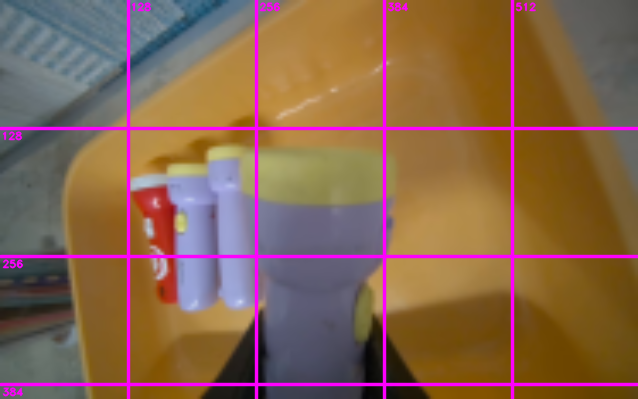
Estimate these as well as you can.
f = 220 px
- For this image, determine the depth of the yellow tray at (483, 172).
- 5.9 inches.
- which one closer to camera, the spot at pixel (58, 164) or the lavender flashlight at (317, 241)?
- The lavender flashlight at (317, 241).
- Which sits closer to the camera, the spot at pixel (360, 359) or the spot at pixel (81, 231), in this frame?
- The spot at pixel (360, 359).
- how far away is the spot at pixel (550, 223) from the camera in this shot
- 4.4 inches.
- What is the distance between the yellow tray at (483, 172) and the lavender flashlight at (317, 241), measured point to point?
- 5.8 inches.
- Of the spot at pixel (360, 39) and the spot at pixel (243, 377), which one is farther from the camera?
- The spot at pixel (360, 39).
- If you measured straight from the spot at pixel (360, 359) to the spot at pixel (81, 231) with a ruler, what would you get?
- 10.5 inches.
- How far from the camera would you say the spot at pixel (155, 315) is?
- 9.5 inches.
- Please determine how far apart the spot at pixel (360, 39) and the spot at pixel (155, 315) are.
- 12.2 inches.
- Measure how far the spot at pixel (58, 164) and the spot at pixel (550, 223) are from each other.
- 22.6 inches.
